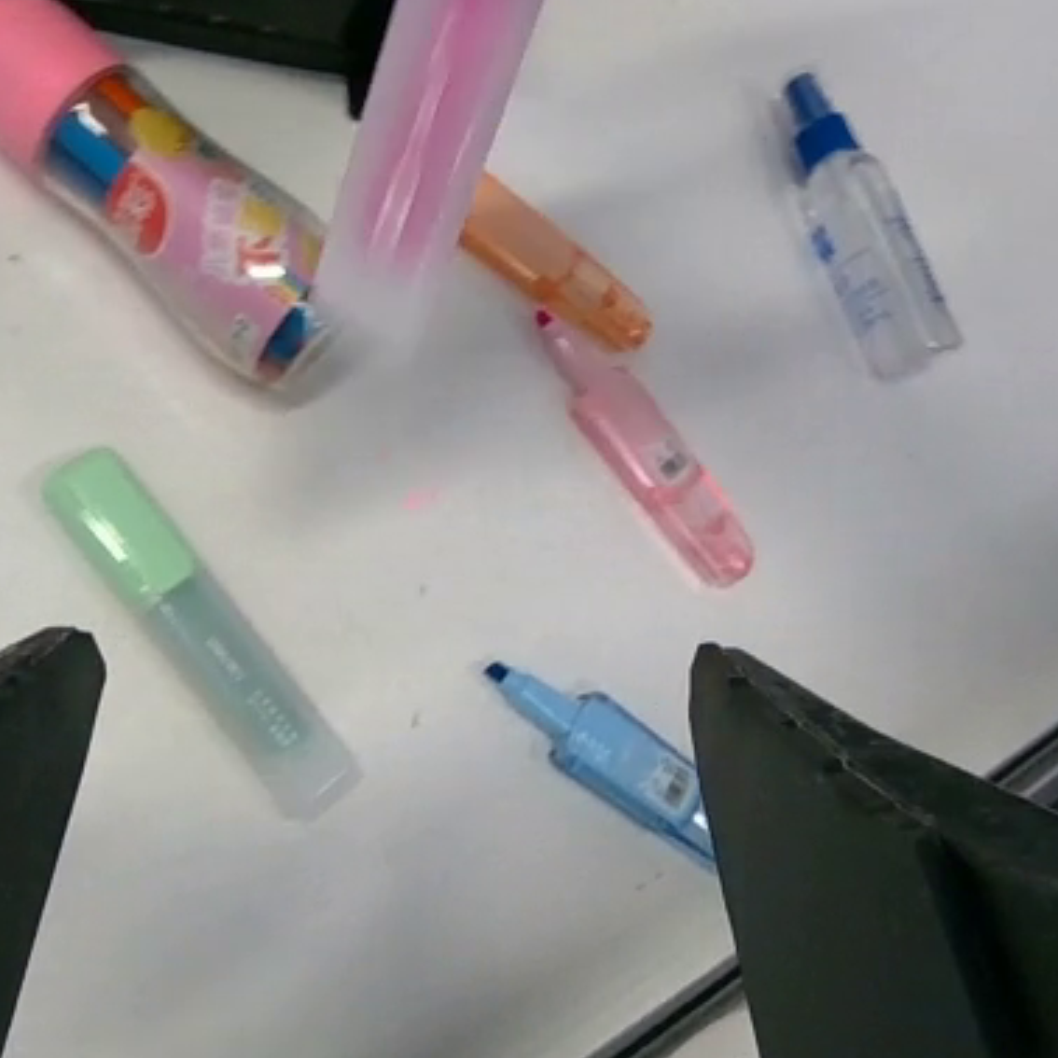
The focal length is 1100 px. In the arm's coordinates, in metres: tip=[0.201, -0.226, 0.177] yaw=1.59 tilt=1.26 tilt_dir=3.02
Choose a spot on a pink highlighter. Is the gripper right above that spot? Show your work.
Pink highlighter: pixel (656, 449)
Where the gripper would land: (158, 797)
Offset right in the picture ≈ 0.152 m
Offset up in the picture ≈ 0.123 m
Picture right, in the arm's axes = (cos(yaw), sin(yaw)) = (cos(1.59), sin(1.59)) = (-0.019, 1.000)
Picture up, in the arm's axes = (-sin(yaw), cos(yaw)) = (-1.000, -0.019)
Move = offset right × picture right + offset up × picture up = 0.152 × (-0.019, 1.000) + 0.123 × (-1.000, -0.019) = (-0.126, 0.150) m
Target = tip + move = (0.201, -0.226) + (-0.126, 0.150) = (0.075, -0.076) m
Distance to move = √((-0.126)² + 0.150²) = 0.196 m
Lined up (within 0.02 m)? 0.196 ≥ 0.02, so no
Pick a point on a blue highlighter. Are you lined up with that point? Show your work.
Blue highlighter: pixel (614, 751)
Where the gripper would land: (158, 797)
Offset right in the picture ≈ 0.133 m
Offset up in the picture ≈ 0.020 m
Picture right, in the arm's axes = (cos(yaw), sin(yaw)) = (cos(1.59), sin(1.59)) = (-0.019, 1.000)
Picture up, in the arm's axes = (-sin(yaw), cos(yaw)) = (-1.000, -0.019)
Move = offset right × picture right + offset up × picture up = 0.133 × (-0.019, 1.000) + 0.020 × (-1.000, -0.019) = (-0.023, 0.133) m
Target = tip + move = (0.201, -0.226) + (-0.023, 0.133) = (0.178, -0.093) m
Distance to move = √((-0.023)² + 0.133²) = 0.135 m
Lined up (within 0.02 m)? 0.135 ≥ 0.02, so no
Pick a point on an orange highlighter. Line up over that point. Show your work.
Orange highlighter: pixel (558, 267)
Where the gripper would land: (158, 797)
Offset right in the picture ≈ 0.116 m
Offset up in the picture ≈ 0.184 m
Picture right, in the arm's axes = (cos(yaw), sin(yaw)) = (cos(1.59), sin(1.59)) = (-0.019, 1.000)
Picture up, in the arm's axes = (-sin(yaw), cos(yaw)) = (-1.000, -0.019)
Move = offset right × picture right + offset up × picture up = 0.116 × (-0.019, 1.000) + 0.184 × (-1.000, -0.019) = (-0.186, 0.113) m
Target = tip + move = (0.201, -0.226) + (-0.186, 0.113) = (0.015, -0.113) m
Distance to move = √((-0.186)² + 0.113²) = 0.218 m
Lined up to begin with (within 0.02 m)? 0.218 ≥ 0.02, so no
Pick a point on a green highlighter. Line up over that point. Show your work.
Green highlighter: pixel (200, 631)
Where the gripper would land: (158, 797)
Offset right in the picture ≈ 0.006 m
Offset up in the picture ≈ 0.044 m
Picture right, in the arm's axes = (cos(yaw), sin(yaw)) = (cos(1.59), sin(1.59)) = (-0.019, 1.000)
Picture up, in the arm's axes = (-sin(yaw), cos(yaw)) = (-1.000, -0.019)
Move = offset right × picture right + offset up × picture up = 0.006 × (-0.019, 1.000) + 0.044 × (-1.000, -0.019) = (-0.044, 0.005) m
Target = tip + move = (0.201, -0.226) + (-0.044, 0.005) = (0.157, -0.221) m
Distance to move = √((-0.044)² + 0.005²) = 0.044 m
Lined up to begin with (within 0.02 m)? 0.044 ≥ 0.02, so no
